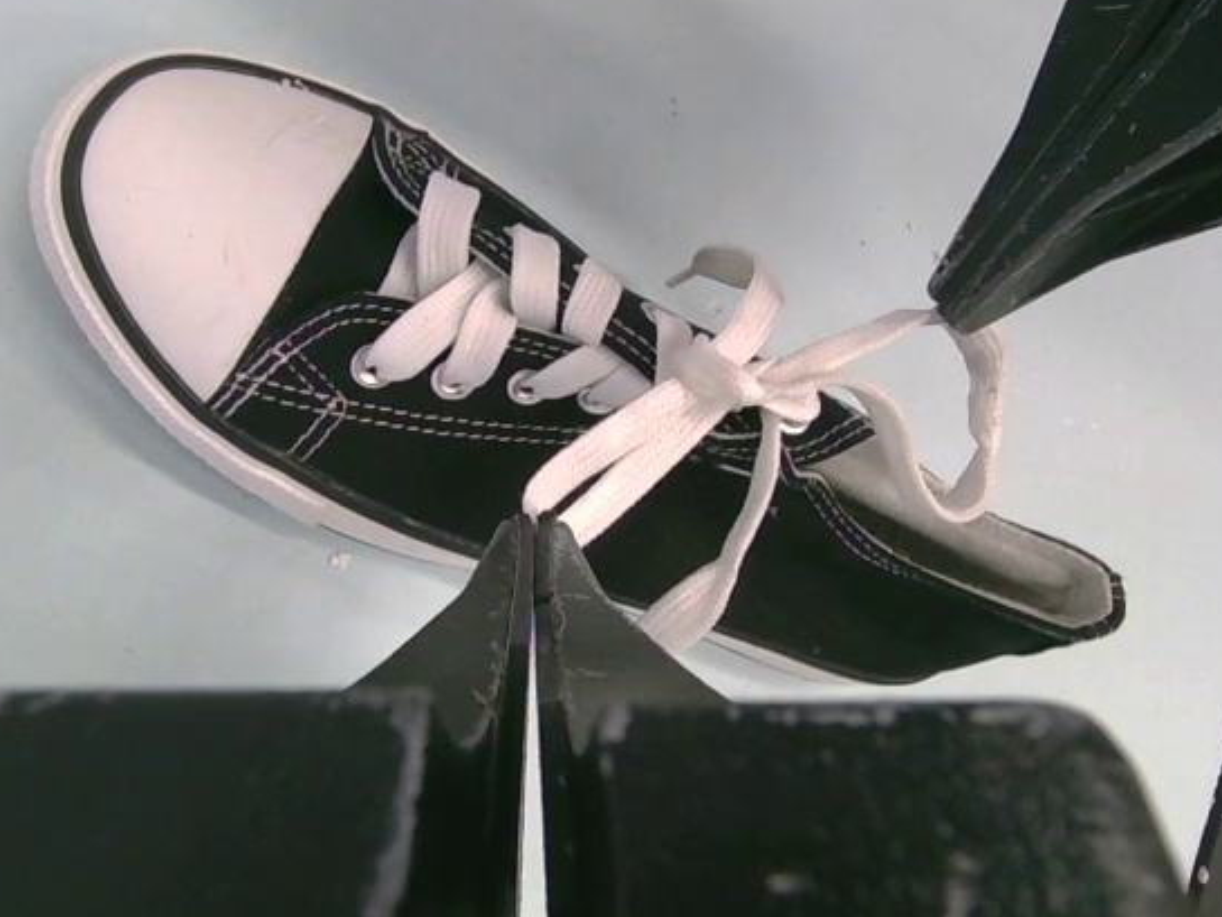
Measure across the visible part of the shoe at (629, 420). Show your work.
True size ≈ 24.8 cm
Endpoints: (32, 195), (1121, 605)
Apparent size = √((1121 − 32)² + (605 − 195)²) = 1164 px
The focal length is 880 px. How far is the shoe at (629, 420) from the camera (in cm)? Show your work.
Distance from the camera = focal length × true size / apparent size = 880 × 24.8 / 1164 = 18.7 cm
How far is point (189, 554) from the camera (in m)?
0.206
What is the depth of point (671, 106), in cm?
25.2
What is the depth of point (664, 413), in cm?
15.9
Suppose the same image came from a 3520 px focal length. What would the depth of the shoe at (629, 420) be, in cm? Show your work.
Distance from the camera = focal length × true size / apparent size = 3520 × 24.8 / 1164 = 75.0 cm
